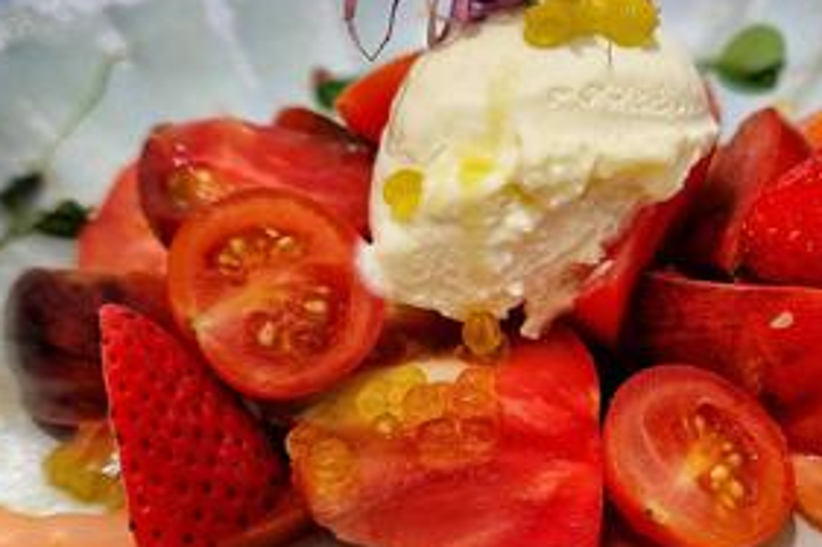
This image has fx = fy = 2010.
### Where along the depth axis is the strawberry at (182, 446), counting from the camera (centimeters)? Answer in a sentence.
The z-distance from the camera to the strawberry at (182, 446) is 25.8 centimetres.

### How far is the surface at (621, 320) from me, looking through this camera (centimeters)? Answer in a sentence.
The surface at (621, 320) appears at a camera distance of 27.7 centimetres.

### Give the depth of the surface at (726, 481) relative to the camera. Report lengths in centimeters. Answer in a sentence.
Along the camera's viewing axis, the surface at (726, 481) is 25.8 centimetres out.

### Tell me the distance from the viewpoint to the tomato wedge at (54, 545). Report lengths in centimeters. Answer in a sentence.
The tomato wedge at (54, 545) appears at a camera distance of 26.4 centimetres.

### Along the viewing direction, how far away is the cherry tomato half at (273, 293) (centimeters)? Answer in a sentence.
The camera's distance to the cherry tomato half at (273, 293) comes out to 27.3 centimetres.

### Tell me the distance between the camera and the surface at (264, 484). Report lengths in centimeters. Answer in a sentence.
The distance between the lens and the surface at (264, 484) is 26.7 centimetres.

